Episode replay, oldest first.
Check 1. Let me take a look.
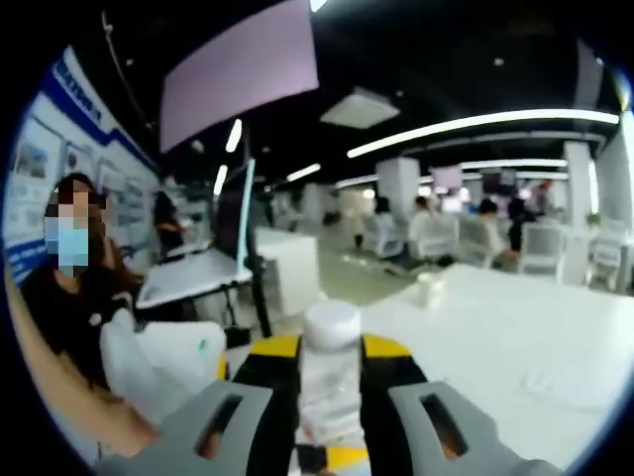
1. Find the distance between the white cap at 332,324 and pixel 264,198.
My estimate is 5.03 m.
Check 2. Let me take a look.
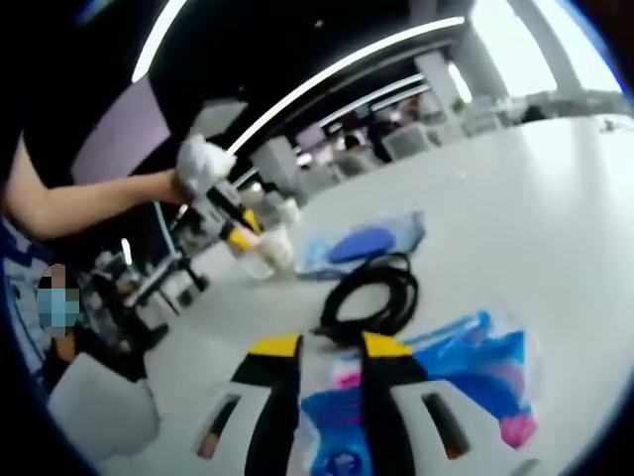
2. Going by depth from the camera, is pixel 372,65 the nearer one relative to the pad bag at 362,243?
No
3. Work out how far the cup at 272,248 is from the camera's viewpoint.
The camera is 0.36 m from the cup at 272,248.
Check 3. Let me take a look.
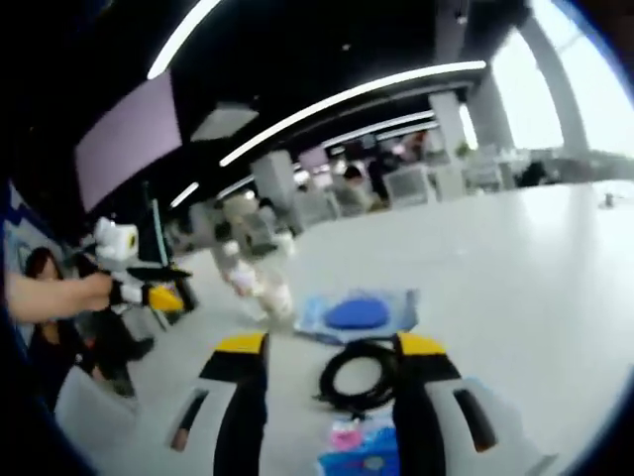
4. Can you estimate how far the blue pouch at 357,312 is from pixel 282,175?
Roughly 4.68 m.
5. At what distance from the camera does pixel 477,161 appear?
I'd estimate 2.25 m.
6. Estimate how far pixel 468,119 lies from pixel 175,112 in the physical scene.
About 5.87 m.
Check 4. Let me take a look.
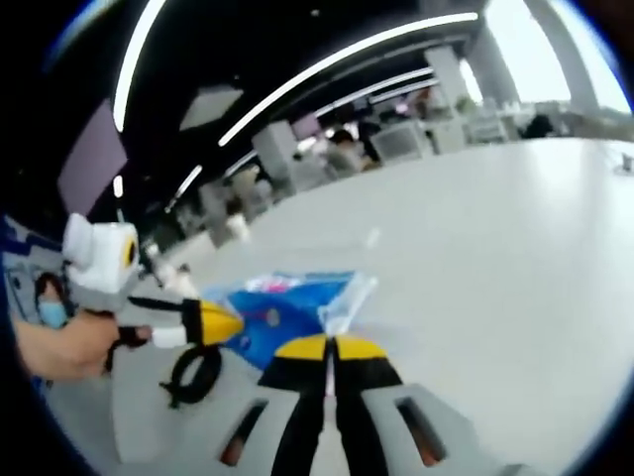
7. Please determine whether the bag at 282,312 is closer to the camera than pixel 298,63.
Yes
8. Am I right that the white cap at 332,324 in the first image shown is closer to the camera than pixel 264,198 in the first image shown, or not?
Yes
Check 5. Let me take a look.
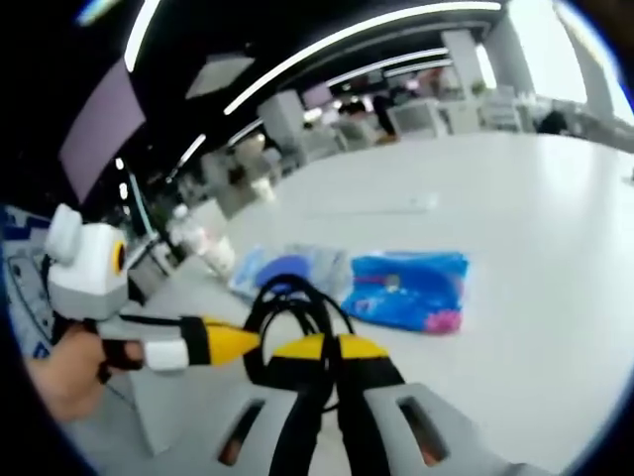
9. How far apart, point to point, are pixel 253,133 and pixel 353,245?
I'd say 5.09 m.
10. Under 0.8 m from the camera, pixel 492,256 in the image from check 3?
Yes
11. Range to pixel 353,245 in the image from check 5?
Looks like 0.33 m.
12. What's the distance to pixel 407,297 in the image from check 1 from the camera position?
The depth is 0.60 m.
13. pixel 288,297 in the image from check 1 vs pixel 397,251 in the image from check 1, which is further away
Pixel 397,251 in the image from check 1 sits farther back.
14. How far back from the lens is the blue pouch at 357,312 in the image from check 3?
It's 0.34 m away.
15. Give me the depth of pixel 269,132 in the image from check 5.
Roughly 4.23 m.
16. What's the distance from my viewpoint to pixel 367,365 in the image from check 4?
About 0.08 m.
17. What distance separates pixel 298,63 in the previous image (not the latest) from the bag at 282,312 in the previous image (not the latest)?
Looks like 4.15 m.
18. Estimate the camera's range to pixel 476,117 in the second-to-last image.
The camera is 1.82 m from pixel 476,117 in the second-to-last image.
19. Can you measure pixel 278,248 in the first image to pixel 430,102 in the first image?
Around 3.19 m.
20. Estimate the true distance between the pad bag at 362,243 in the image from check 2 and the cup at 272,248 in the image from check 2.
About 0.15 m apart.
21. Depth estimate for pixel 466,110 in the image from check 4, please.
2.09 m, roughly.
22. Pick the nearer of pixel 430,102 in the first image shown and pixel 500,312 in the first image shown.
Pixel 500,312 in the first image shown.
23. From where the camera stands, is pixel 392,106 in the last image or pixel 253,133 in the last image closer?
Pixel 392,106 in the last image is nearer the lens.
